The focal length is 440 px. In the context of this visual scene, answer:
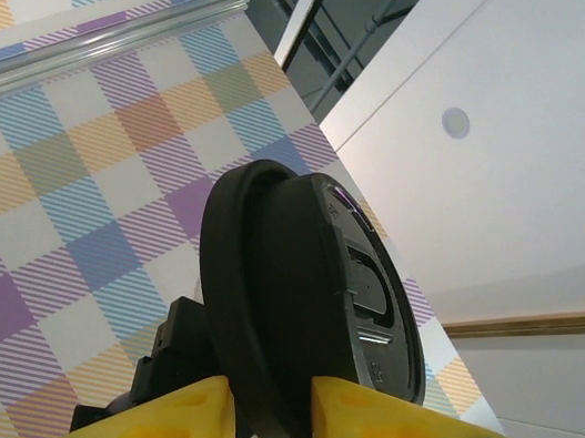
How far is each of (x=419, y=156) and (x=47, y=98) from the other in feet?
5.397

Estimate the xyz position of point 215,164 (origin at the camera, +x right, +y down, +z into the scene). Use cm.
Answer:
(-13.8, -9.7, 78.2)

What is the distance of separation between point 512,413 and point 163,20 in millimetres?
2566

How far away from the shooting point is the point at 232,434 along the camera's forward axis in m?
0.085

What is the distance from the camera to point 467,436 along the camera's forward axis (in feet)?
0.213

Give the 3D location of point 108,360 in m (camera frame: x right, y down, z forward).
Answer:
(-0.282, 0.218, 0.643)

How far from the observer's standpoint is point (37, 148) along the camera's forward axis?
69.2 centimetres

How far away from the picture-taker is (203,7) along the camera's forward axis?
0.833 metres

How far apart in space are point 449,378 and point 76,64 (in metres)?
0.870

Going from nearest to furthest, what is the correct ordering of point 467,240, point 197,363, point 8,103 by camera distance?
point 197,363
point 8,103
point 467,240

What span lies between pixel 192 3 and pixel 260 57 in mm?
159

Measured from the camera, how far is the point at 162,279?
0.700 metres

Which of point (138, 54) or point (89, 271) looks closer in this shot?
point (89, 271)

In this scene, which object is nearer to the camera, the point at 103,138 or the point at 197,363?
the point at 197,363

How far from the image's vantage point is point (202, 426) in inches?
2.62

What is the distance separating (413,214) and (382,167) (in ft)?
0.934

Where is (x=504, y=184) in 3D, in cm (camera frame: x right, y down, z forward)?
(82.6, -13.3, 174.7)

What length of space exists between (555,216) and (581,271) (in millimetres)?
234

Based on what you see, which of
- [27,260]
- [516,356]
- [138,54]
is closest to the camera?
[27,260]

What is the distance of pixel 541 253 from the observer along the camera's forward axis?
1.762 metres

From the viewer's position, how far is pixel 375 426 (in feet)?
0.228

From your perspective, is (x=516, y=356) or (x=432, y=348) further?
(x=516, y=356)

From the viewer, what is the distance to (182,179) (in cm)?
75.6
